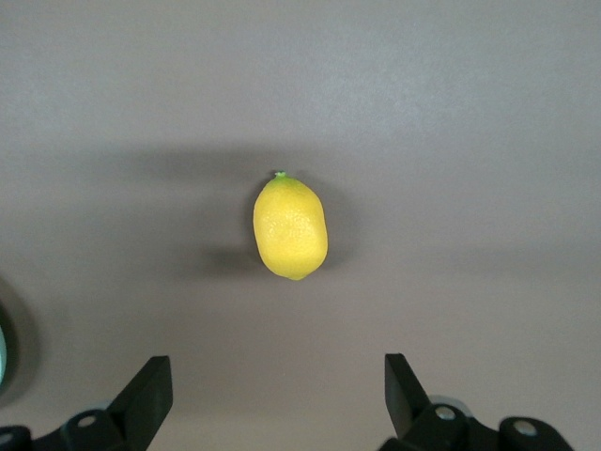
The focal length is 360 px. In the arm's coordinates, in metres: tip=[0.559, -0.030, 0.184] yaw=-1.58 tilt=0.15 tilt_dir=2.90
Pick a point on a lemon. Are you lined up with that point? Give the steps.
Lemon: pixel (290, 227)
Going straight down, the gripper lands at: (292, 260)
Error right in the image ≈ -0.001 m
Error up in the image ≈ 0.027 m
Image right, in the arm's axes = (cos(yaw), sin(yaw)) = (cos(-1.58), sin(-1.58)) = (-0.009, -1.000)
Image up, in the arm's axes = (-sin(yaw), cos(yaw)) = (1.000, -0.009)
Move = error right × image right + error up × image up = -0.001 × (-0.009, -1.000) + 0.027 × (1.000, -0.009) = (0.027, 0.001) m
Target = tip + move = (0.559, -0.030) + (0.027, 0.001) = (0.586, -0.029) m
Length of the move = √(0.027² + 0.001²) = 0.027 m
Lined up (within 0.02 m)? 0.027 ≥ 0.02, so no
